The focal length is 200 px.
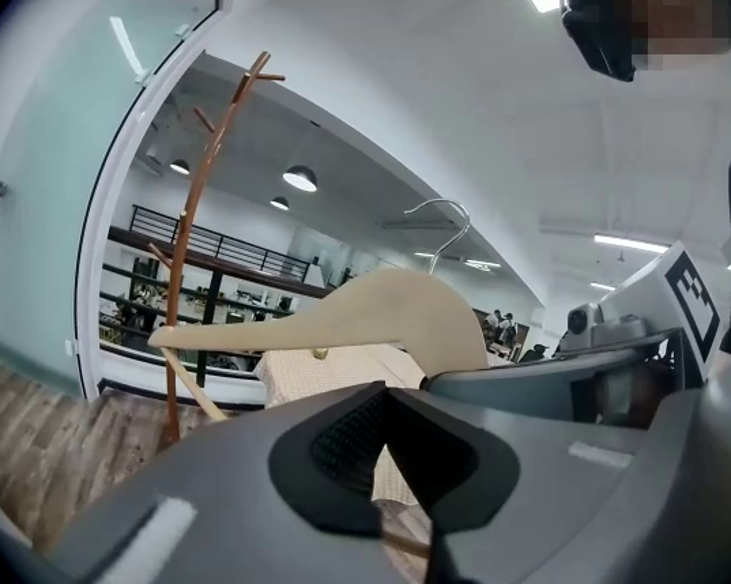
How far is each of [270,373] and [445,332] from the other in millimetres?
810

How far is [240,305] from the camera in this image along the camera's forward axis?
149.0 centimetres

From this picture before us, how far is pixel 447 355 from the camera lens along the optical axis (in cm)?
11.4

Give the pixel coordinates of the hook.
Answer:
[467, 223]

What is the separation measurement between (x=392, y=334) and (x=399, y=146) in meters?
1.910

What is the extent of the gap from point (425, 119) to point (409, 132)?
333mm

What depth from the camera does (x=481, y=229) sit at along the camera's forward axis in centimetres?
242.6

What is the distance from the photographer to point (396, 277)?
129mm

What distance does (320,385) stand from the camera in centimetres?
76.9

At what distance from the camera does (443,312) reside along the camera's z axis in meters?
0.120

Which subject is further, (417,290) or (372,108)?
(372,108)

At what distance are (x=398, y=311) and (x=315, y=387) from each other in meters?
0.750

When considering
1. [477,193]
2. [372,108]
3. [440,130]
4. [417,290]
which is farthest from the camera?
[477,193]

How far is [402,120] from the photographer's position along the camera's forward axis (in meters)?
1.482

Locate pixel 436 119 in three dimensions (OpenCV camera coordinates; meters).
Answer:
(0.705, -1.806, 1.663)

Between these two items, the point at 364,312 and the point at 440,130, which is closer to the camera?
the point at 364,312

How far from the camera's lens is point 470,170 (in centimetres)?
212.7

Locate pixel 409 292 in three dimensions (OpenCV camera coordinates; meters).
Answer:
(0.027, 0.000, 0.126)
